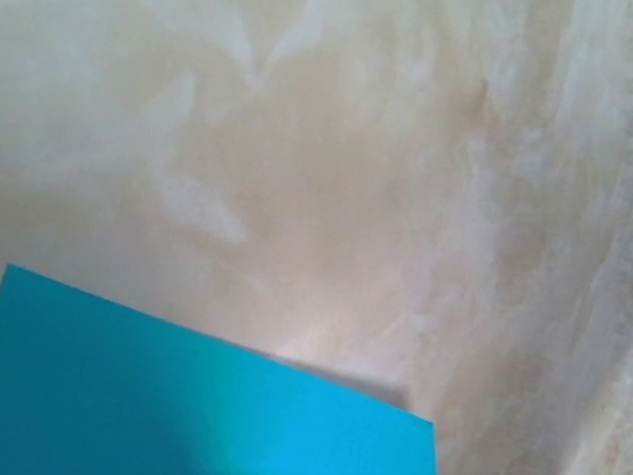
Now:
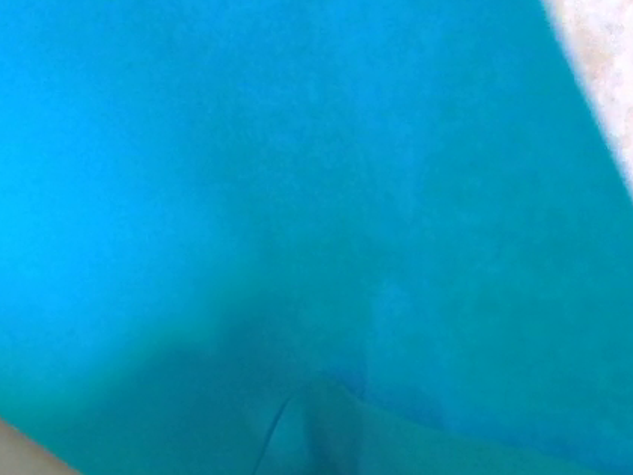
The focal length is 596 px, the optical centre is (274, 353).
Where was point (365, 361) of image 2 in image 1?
out of view
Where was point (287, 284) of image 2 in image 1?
out of view
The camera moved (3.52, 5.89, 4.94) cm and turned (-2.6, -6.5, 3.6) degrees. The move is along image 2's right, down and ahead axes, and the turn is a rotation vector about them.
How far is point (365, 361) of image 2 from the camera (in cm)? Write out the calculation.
Match in image 1: out of view, so can't triangulate
Depth ≈ 10.3 cm
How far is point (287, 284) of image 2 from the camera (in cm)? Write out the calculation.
Match in image 1: out of view, so can't triangulate
Depth ≈ 9.3 cm
